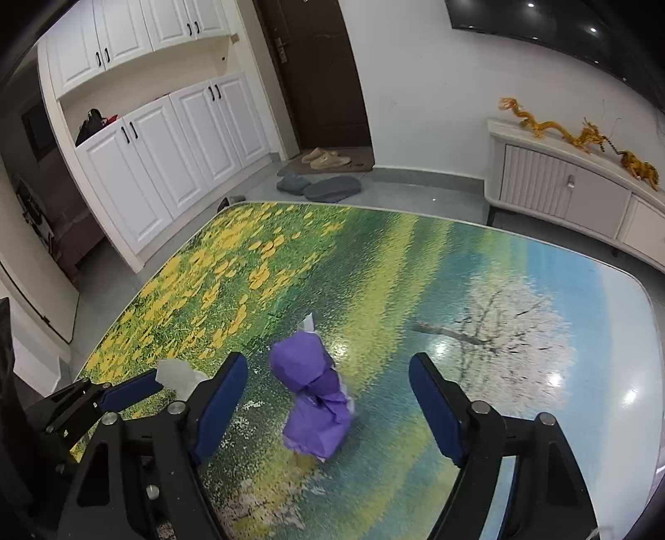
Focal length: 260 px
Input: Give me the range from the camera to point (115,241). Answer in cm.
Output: about 113.4cm
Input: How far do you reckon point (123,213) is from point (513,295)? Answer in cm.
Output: about 175.3cm
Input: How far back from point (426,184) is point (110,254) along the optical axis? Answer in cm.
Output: about 56.5cm
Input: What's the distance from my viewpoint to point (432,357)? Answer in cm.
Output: about 14.4cm
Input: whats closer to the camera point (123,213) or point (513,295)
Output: point (513,295)
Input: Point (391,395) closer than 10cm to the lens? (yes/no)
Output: no
